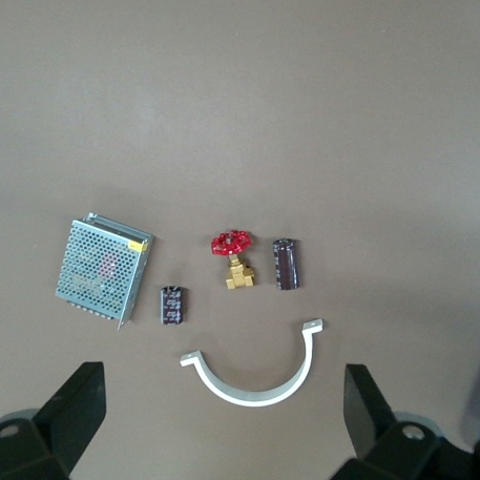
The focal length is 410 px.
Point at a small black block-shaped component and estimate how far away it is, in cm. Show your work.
Position in the image: (171, 305)
Edges: (172, 286), (172, 324)
Size in the image = 324 - 286 = 38 px
True size ~ 5.0 cm
Depth = focal length * true size / size in the image = 410 * 5.0 / 38 = 53.9 cm
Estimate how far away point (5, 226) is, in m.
0.582
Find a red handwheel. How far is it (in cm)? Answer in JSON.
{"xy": [230, 243], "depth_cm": 50.6}
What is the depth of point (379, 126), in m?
0.497
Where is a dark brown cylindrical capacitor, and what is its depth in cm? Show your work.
Position in the image: (286, 263)
Edges: (284, 238), (287, 289)
Size in the image = sqrt((287 - 284)**2 + (289 - 238)**2) = 51 px
True size ~ 6.3 cm
Depth = focal length * true size / size in the image = 410 * 6.3 / 51 = 50.6 cm
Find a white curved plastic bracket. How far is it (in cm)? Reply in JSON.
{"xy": [252, 399], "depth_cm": 55.3}
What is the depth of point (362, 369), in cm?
14.3
